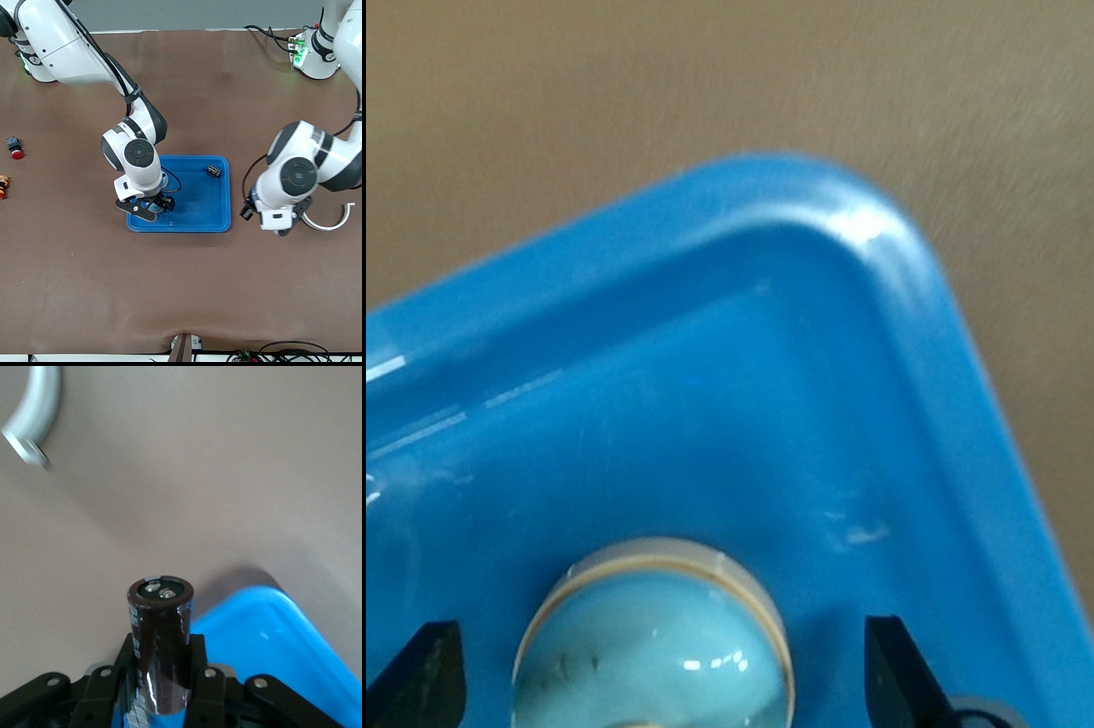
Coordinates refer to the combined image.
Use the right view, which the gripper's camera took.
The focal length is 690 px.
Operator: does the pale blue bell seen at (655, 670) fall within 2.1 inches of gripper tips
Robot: Yes
